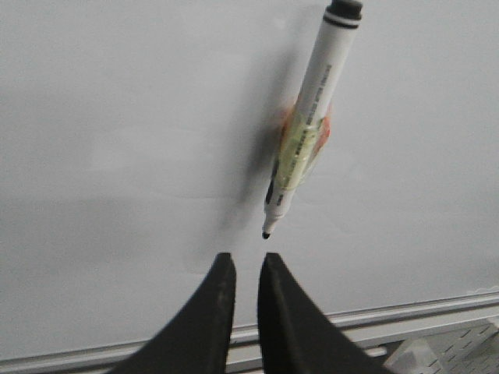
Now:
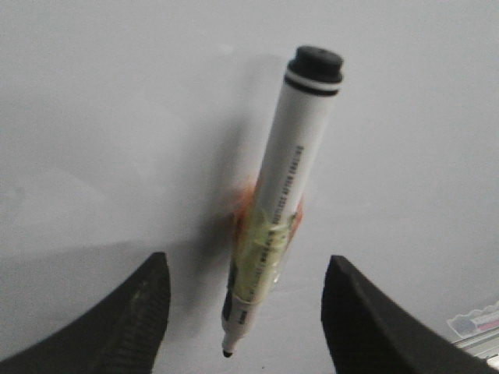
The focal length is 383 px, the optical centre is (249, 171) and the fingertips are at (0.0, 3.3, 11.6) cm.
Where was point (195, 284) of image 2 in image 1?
[247, 180]
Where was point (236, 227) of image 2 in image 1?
[281, 134]
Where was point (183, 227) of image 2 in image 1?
[242, 134]
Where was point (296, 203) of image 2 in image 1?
[324, 110]
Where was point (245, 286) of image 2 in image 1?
[284, 174]
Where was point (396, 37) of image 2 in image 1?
out of view
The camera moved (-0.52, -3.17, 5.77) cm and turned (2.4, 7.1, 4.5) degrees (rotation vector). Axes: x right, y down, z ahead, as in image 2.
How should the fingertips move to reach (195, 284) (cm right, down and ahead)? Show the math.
Same point in image 1: (247, 180)
Lens distortion: small
With the camera's turn undone = (247, 180) rotated by (-2.4, -7.1, -4.5) degrees = (201, 198)
Shift in y = 198 − 284 = -86 px
Pixels from centre = 198 − 171 = 27 px
Depth = (focal length × move down − pixels from centre × move ahead) / shift = (383 × (-3.17) − 27 × 5.77) / (-86) = (-1214.11 − 155.79) / (-86) = -1369.9 / (-86) = 15.9 cm
Right of the camera = (x − centre x) × depth / focal length = (195 − 249) × 15.9 / 383 = -2.2 cm
Down from the camera = (y − centre y) × depth / focal length = (284 − 171) × 15.9 / 383 = 4.7 cm
Offset = (right, down, depth) − fingertips = (-2.2, 4.7, 15.9) − (0.0, 3.3, 11.6) = (-2.2, 1.4, 4.3) cm
Between the fingers? no
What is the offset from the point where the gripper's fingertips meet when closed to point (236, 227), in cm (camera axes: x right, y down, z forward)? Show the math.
Same point in image 1: (281, 134)
Lens distortion: small
With the camera's turn undone = (281, 134) rotated by (-2.4, -7.1, -4.5) degrees = (231, 150)
Shift in y = 150 − 227 = -77 px
Pixels from centre = 150 − 171 = -21 px
Depth = (focal length × move down − pixels from centre × move ahead) / shift = (383 × (-3.17) − (-21) × 5.77) / (-77) = (-1214.11 − (-121.17)) / (-77) = -1092.94 / (-77) = 14.2 cm
Right of the camera = (x − centre x) × depth / focal length = (236 − 249) × 14.2 / 383 = -0.5 cm
Down from the camera = (y − centre y) × depth / focal length = (227 − 171) × 14.2 / 383 = 2.1 cm
Offset = (right, down, depth) − fingertips = (-0.5, 2.1, 14.2) − (0.0, 3.3, 11.6) = (-0.5, -1.2, 2.6) cm
Between the fingers? no
